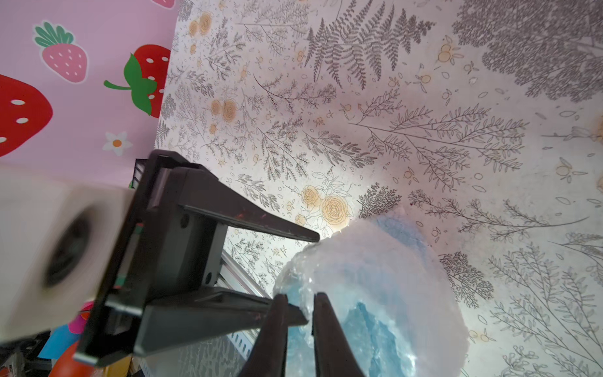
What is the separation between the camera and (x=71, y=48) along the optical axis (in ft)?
1.41

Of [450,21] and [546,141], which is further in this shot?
[450,21]

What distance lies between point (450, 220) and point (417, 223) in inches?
1.24

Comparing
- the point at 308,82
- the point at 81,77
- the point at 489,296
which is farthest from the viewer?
the point at 81,77

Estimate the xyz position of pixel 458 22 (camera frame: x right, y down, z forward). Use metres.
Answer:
(0.158, -0.156, 0.219)

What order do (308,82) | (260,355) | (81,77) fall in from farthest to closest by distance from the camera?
1. (81,77)
2. (308,82)
3. (260,355)

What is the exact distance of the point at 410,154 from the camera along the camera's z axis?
0.25m

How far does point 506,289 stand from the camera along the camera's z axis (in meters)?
0.21

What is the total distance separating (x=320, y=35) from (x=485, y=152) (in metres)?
0.24

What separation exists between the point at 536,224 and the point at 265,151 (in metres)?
0.33

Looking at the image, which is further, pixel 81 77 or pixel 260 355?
pixel 81 77

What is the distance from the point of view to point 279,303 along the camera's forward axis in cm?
8.8

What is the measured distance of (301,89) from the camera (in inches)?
12.61

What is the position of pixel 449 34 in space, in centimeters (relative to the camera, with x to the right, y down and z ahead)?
(15.2, -14.8, 22.4)

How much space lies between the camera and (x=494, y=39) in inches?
8.09

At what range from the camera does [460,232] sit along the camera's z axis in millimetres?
228

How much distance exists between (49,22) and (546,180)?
767mm

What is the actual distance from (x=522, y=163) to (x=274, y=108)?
30.1cm

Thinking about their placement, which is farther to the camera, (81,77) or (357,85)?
(81,77)

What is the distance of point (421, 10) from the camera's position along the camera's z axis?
0.23m

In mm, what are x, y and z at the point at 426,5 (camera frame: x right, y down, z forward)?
(134, -183, 232)

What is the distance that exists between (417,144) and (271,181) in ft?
0.71

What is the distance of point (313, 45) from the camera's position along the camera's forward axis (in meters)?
0.31
